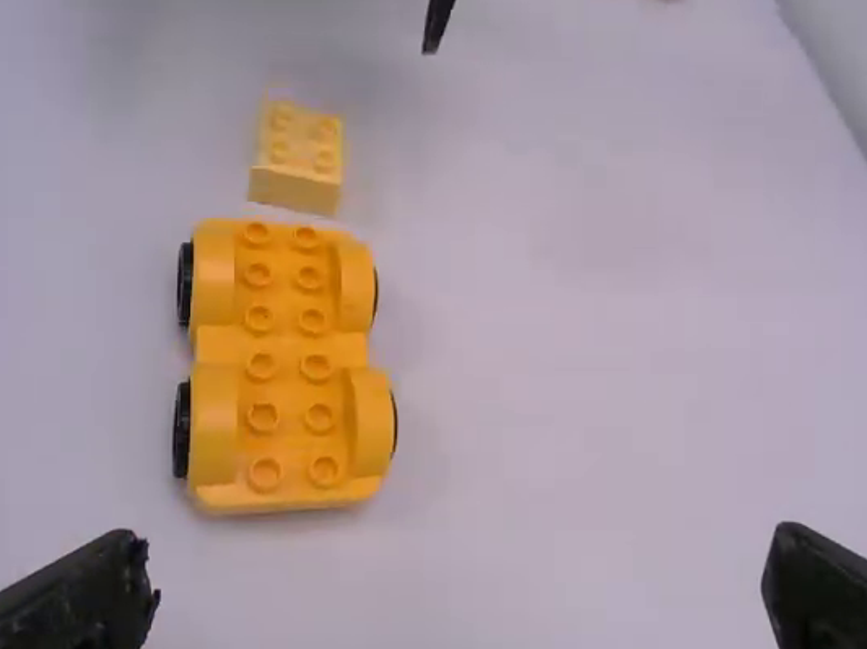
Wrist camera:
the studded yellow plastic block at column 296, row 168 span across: 3.1 centimetres
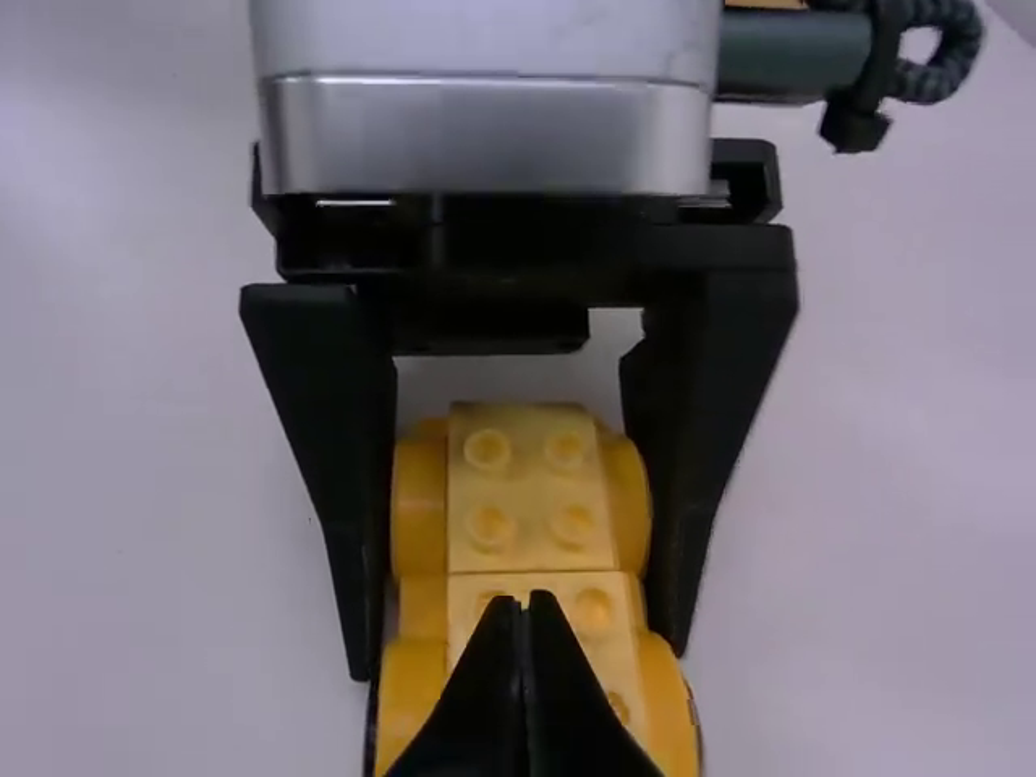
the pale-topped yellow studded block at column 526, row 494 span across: 3.2 centimetres
